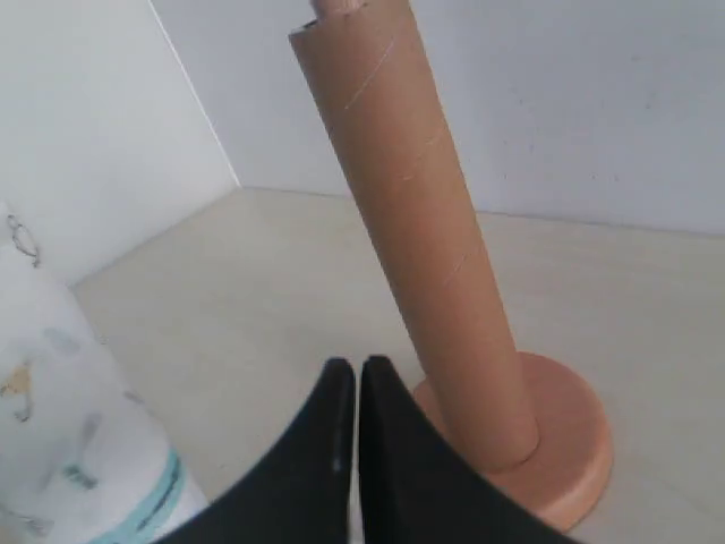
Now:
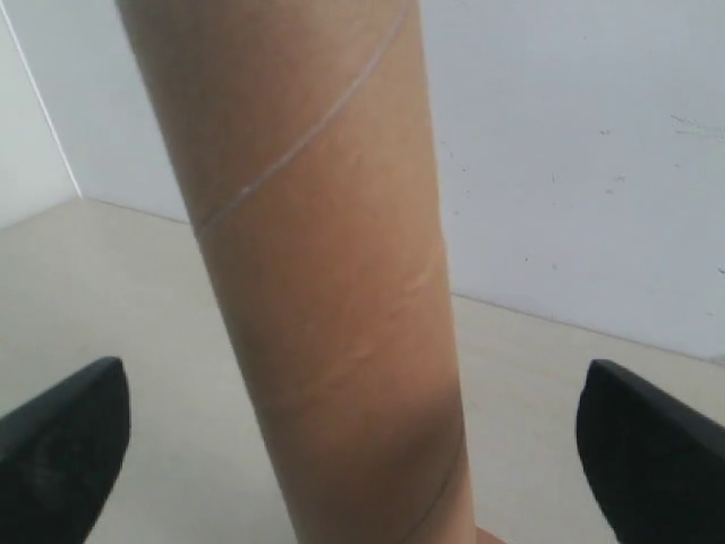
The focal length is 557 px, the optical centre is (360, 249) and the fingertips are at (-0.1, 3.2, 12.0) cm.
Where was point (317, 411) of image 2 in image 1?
[392, 211]
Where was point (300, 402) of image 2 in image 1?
[384, 206]
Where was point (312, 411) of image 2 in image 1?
[389, 211]
